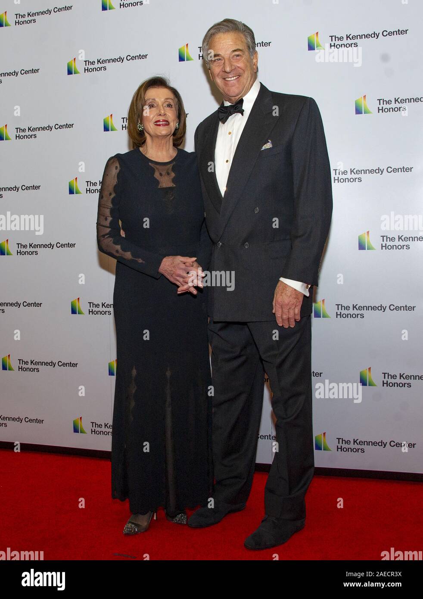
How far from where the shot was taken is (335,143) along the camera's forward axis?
2.98 m

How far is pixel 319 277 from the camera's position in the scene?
3082 mm

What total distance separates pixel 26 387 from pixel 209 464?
1.70m

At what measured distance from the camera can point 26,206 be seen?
3510mm

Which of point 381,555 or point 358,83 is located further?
point 358,83

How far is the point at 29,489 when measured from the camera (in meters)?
2.89

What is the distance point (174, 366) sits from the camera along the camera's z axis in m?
2.35

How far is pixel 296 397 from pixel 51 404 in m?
1.99

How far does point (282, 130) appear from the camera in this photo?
2.13 metres

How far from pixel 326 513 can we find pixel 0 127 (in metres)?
3.11

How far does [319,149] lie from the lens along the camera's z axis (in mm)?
2102

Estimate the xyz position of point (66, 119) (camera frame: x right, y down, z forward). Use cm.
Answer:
(-93, -115, 338)

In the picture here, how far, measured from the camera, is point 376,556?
2.11 metres

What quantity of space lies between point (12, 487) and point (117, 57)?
2.60 meters

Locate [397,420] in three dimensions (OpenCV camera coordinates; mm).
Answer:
(1060, 688, 3002)

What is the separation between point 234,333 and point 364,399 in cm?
113

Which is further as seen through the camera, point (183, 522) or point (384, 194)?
point (384, 194)

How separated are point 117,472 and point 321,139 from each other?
171cm

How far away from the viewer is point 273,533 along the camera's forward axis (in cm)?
220

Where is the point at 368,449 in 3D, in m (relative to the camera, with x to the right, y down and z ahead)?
(0.91, 0.87, 3.05)
